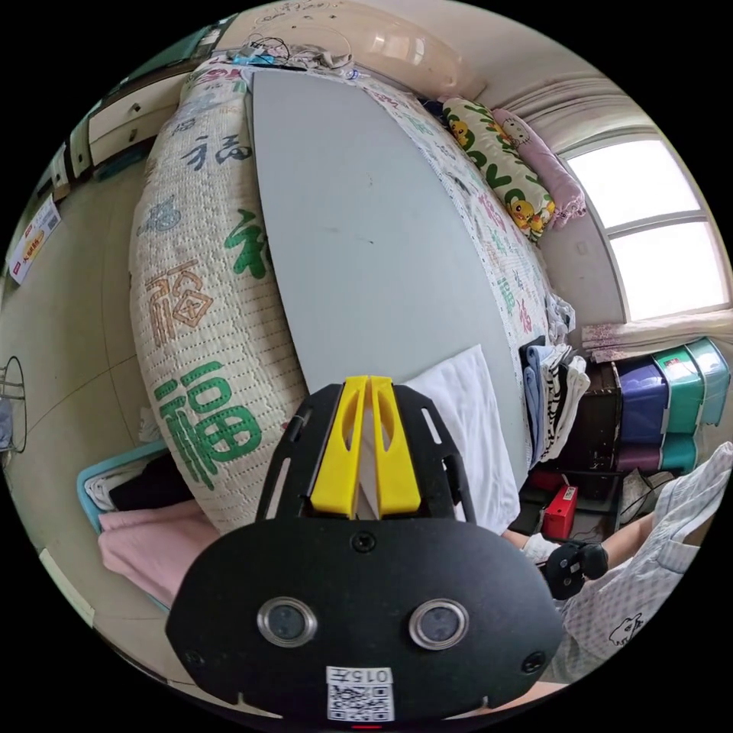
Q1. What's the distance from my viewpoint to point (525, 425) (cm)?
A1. 65.7 cm

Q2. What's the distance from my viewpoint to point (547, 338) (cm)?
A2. 100.1 cm

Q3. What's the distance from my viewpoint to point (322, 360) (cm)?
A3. 27.3 cm

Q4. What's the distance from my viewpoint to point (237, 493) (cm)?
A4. 21.3 cm

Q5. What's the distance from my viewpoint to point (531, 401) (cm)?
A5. 68.6 cm

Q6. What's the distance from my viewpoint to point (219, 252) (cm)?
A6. 23.1 cm

